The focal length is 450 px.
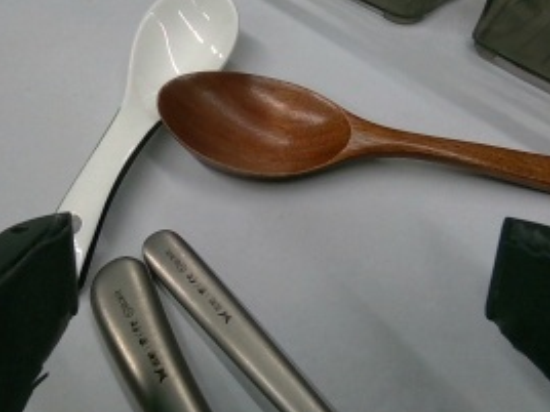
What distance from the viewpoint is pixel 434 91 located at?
176mm

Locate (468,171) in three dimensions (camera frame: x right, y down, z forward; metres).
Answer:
(0.063, -0.012, 0.153)

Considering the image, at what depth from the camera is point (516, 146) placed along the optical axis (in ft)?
0.525

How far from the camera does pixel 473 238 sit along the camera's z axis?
0.138 meters

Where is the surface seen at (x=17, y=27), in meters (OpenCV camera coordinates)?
(-0.126, -0.087, 0.205)

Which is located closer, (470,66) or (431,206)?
(431,206)

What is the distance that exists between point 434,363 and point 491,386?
1.4 cm

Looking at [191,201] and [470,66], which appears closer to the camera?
[191,201]

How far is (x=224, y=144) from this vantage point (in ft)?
0.475

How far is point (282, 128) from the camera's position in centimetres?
15.0

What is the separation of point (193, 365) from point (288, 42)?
0.141m

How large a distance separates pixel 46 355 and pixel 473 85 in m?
0.172

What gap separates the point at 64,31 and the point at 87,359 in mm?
159

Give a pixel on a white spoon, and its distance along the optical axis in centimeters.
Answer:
(154, 95), 15.7 centimeters

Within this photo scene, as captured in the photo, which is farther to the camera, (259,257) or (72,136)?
(72,136)

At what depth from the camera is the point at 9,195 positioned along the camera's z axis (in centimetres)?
14.6

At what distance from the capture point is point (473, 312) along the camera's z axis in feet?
0.410

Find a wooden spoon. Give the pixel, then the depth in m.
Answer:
[284,130], 0.149 m

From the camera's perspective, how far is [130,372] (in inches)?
4.31
